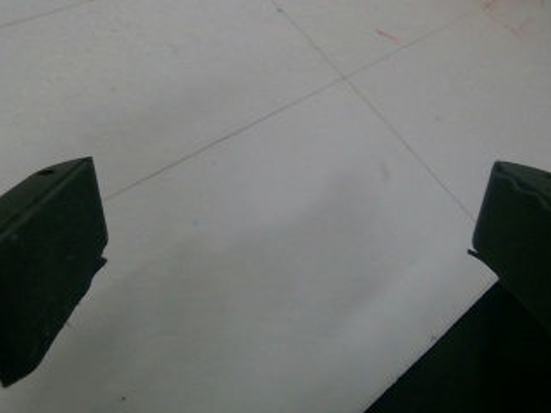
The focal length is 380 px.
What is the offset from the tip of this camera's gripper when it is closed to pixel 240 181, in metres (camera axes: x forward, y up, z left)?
(0.039, 0.005, 0.016)

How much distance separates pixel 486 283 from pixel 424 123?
7.7 centimetres

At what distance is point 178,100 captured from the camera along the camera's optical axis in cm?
15.8

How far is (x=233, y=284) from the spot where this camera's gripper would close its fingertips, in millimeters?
43

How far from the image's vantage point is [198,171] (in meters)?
0.146

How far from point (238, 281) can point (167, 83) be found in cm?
9.1

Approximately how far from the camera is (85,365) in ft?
0.367

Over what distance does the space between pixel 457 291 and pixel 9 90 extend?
0.192 metres

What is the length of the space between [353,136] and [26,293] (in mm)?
138

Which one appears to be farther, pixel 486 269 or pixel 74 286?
pixel 486 269

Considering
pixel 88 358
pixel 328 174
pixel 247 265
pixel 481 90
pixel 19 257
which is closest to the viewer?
pixel 19 257

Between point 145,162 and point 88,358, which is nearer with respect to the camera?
point 88,358

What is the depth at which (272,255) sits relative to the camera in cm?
13.7

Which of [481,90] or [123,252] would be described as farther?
[481,90]

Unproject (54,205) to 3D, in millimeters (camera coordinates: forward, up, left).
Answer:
(68, 0, 41)

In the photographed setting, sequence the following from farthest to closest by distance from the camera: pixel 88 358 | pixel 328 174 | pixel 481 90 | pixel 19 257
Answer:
pixel 481 90 > pixel 328 174 > pixel 88 358 > pixel 19 257

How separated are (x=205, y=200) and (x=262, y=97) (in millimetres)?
56

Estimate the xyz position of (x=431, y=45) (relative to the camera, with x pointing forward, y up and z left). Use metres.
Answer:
(0.201, 0.086, -0.083)

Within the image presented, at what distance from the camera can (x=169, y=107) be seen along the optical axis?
0.509 ft

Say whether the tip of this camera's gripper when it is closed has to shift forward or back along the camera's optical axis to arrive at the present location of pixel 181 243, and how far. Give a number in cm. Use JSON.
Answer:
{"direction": "forward", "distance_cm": 2.5}

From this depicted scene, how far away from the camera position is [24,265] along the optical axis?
6.0 centimetres

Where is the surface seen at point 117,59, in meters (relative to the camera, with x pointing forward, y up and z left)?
(0.160, 0.064, 0.069)

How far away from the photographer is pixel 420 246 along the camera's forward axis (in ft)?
0.492

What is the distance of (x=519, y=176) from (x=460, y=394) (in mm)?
88

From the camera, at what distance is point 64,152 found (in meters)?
0.139

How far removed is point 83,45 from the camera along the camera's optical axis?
16.0 cm

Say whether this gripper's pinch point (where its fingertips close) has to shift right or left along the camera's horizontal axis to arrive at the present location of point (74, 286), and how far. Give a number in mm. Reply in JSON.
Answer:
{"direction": "left", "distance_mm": 43}
